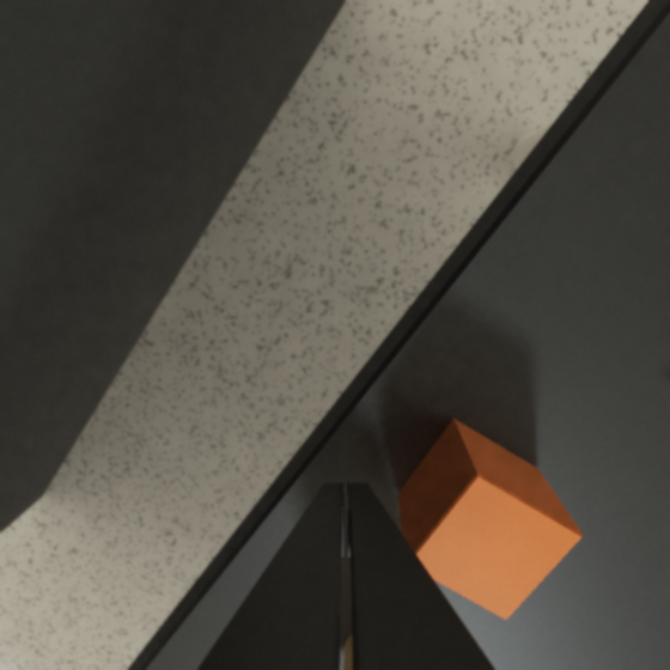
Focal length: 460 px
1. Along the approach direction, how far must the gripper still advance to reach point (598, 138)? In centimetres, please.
Approx. 0.6 centimetres.
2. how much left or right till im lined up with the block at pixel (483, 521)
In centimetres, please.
Maybe 4.3 centimetres right.
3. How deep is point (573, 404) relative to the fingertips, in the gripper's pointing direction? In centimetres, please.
1.5 centimetres from the fingertips.
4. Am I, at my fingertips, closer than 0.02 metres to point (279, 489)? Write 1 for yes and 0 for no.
0
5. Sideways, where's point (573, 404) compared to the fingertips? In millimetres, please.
Something like 86 millimetres right.
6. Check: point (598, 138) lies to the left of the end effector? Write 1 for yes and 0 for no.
0
